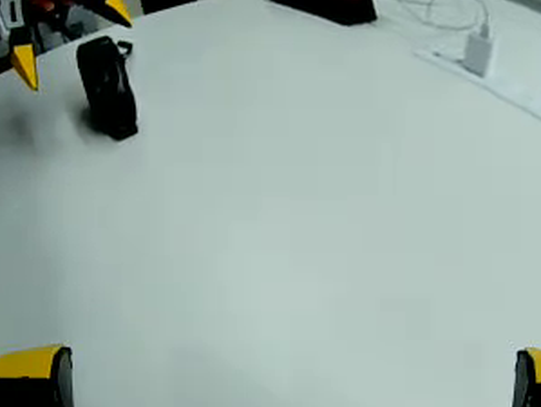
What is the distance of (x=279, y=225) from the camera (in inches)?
10.59

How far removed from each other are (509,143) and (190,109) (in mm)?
319

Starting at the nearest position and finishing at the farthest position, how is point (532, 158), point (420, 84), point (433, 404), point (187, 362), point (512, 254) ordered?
point (433, 404)
point (187, 362)
point (512, 254)
point (532, 158)
point (420, 84)

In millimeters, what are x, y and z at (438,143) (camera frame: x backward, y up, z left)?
(-321, 52, -152)

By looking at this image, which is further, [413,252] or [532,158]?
[532,158]

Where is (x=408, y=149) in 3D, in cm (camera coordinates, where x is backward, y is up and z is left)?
(-31.7, 4.6, -12.0)

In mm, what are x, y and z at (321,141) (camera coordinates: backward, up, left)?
(-328, 53, -44)

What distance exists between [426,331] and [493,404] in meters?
0.063

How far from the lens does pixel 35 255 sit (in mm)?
258

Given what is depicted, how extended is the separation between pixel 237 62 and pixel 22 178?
0.920 ft

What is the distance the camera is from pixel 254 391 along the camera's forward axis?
0.625 feet

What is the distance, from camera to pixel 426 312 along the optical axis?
21.5 centimetres

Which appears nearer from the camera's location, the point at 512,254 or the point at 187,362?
the point at 187,362

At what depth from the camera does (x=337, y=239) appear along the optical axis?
0.844ft

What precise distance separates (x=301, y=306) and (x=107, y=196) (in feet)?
0.598

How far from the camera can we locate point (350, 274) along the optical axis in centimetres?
23.9

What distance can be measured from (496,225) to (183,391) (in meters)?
0.243

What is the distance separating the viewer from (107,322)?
22.2cm

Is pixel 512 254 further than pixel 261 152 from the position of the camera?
No

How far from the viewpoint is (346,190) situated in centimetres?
28.8

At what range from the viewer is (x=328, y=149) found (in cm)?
32.2

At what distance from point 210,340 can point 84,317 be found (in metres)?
0.088

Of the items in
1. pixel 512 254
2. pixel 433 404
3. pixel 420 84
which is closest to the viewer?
pixel 433 404
